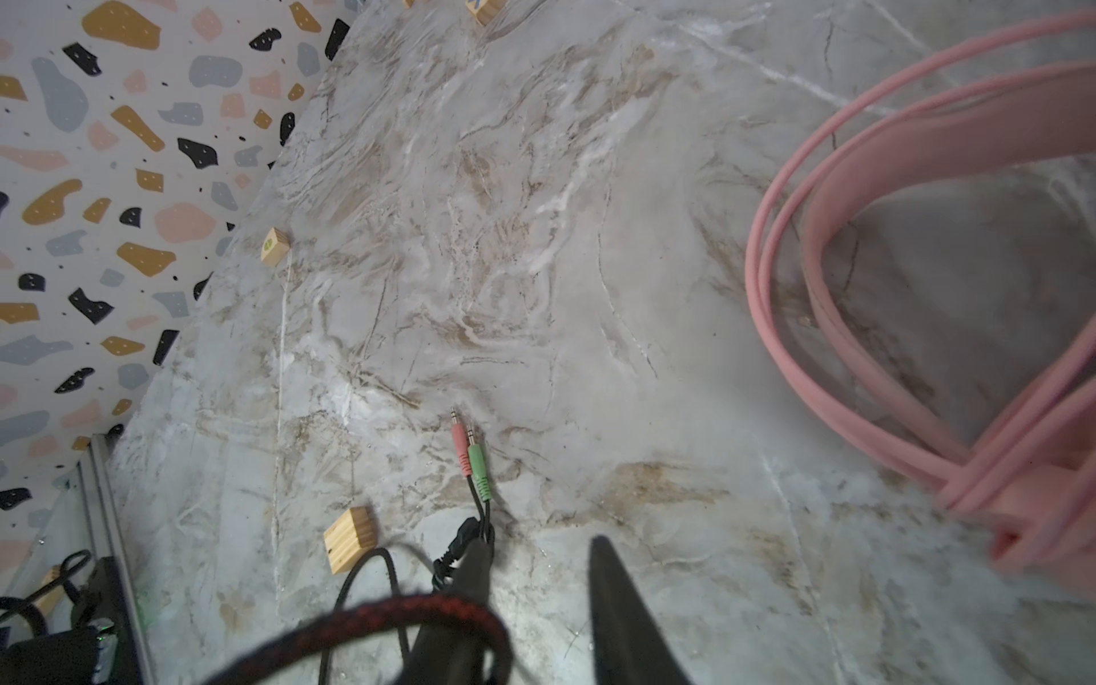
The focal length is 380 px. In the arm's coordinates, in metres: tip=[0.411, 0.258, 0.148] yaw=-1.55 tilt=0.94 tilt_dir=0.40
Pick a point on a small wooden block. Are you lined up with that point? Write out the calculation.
Small wooden block: at (351, 536)
Spot straight below the gripper: (534, 558)
Gap right in the picture ≈ -0.201 m
Gap up in the picture ≈ -0.007 m, after correcting for the viewing angle (in raw pixels, the point is above the landing spot)
Picture right, in the arm's axes = (cos(yaw), sin(yaw)) = (cos(-1.55), sin(-1.55)) = (0.021, -1.000)
Picture up, in the arm's axes = (-sin(yaw), cos(yaw)) = (1.000, 0.021)
Move = gap right · picture right + gap up · picture up = -0.201 · (0.021, -1.000) + (-0.007) · (1.000, 0.021) = (-0.011, 0.201) m
Target = tip + move = (0.411, 0.258) + (-0.011, 0.201) = (0.400, 0.459) m
Length of the move = √((-0.011)² + 0.201²) = 0.201 m
Lined up (within 0.02 m)? 0.201 ≥ 0.02, so no
